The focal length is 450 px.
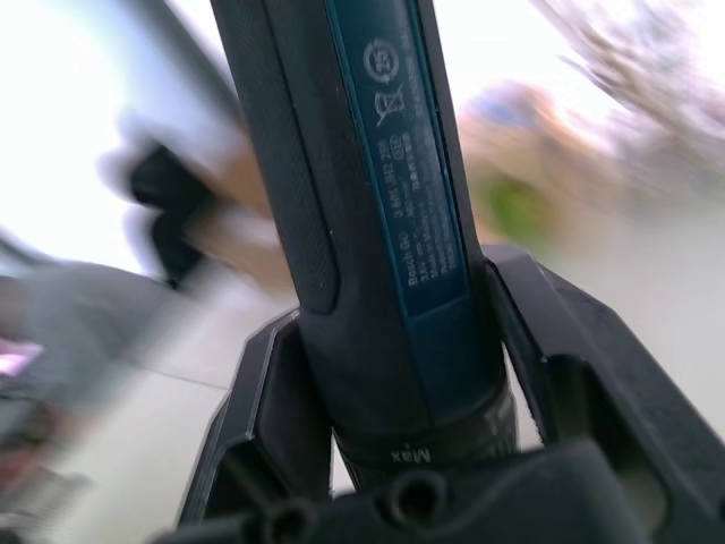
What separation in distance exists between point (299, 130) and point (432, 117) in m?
0.02

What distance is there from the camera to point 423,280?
67mm

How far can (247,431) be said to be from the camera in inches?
2.37

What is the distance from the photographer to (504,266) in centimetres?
7.5

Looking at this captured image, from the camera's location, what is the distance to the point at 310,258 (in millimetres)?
67

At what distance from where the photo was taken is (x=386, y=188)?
0.204ft

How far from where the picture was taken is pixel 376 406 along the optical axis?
0.07 metres

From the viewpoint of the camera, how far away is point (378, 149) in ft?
0.20

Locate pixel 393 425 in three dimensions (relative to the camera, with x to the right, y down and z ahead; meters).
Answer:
(0.005, 0.026, 0.074)

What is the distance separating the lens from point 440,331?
7.0 centimetres

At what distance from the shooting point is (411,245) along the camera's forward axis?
0.07 m

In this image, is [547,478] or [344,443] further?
[344,443]

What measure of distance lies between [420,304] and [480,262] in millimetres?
14

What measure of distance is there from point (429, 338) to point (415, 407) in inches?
0.50

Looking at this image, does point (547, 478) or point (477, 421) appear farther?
point (477, 421)

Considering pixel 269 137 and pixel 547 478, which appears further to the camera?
pixel 269 137

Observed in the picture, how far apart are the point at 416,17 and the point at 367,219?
28mm

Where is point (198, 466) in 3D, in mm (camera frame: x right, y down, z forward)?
(-23, 28, 61)

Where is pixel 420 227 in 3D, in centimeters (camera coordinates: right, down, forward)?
(0.8, -0.6, 6.5)
